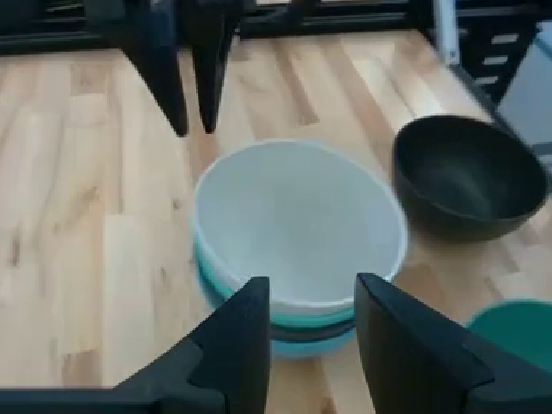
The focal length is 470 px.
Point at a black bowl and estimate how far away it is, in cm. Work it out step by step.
Position in the image: (468, 177)
Endpoints: (394, 177), (546, 177)
Span in the image = 546 - 394 = 152 px
Real span ≈ 15.1 cm
Distance = focal length · real span / span in the image = 470 · 15.1 / 152 = 46.7 cm
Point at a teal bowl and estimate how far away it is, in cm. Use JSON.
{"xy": [545, 333], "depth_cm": 37.2}
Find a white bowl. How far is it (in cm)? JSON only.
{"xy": [297, 217], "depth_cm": 36.6}
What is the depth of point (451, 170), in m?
0.514
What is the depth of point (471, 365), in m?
0.064
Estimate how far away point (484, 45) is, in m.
0.825
